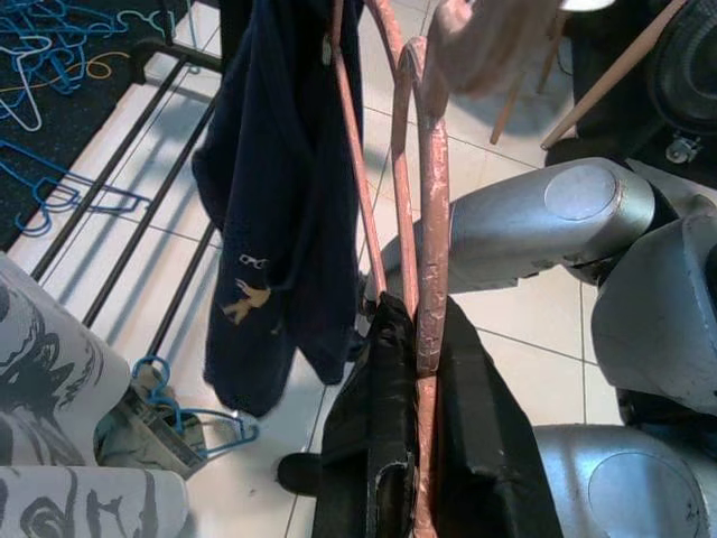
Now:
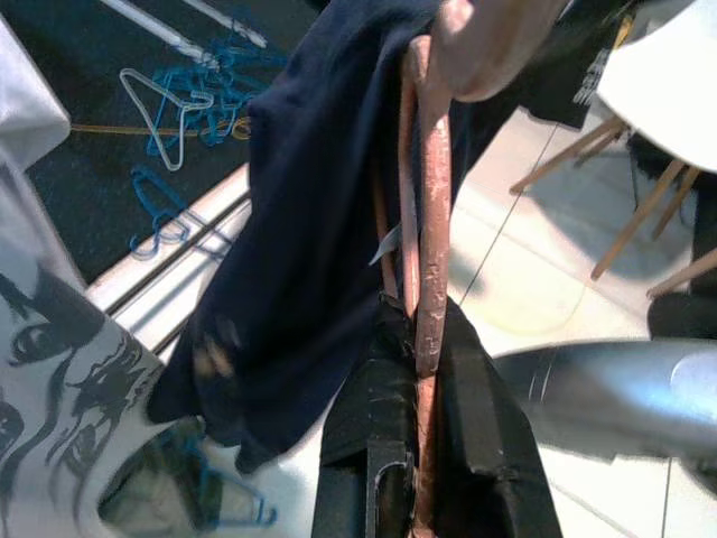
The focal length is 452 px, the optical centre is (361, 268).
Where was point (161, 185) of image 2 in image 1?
[27, 150]
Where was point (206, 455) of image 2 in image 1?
[175, 398]
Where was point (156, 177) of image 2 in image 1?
[16, 143]
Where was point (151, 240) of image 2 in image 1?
[40, 213]
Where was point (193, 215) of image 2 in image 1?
[77, 175]
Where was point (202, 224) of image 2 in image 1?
[90, 182]
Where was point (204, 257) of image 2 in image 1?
[106, 216]
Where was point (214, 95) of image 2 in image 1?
[50, 33]
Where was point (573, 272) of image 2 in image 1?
[474, 143]
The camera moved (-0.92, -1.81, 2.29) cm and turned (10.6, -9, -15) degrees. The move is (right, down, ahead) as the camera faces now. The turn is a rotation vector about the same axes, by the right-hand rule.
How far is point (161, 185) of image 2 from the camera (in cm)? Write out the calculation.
Same point in image 1: (27, 150)
Lens distortion: small
Without the rotation = (27, 150) rotated by (-10.6, 9, 15) degrees = (162, 179)
Parallax in y = 179 - 185 = -6 px, too small to triangulate
Depth ~ 100.0 cm
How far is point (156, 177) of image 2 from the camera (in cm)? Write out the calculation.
Same point in image 1: (16, 143)
Lens distortion: small
Without the rotation = (16, 143) rotated by (-10.6, 9, 15) degrees = (155, 172)
Parallax in y = 172 - 177 = -5 px, too small to triangulate
Depth ~ 100.4 cm
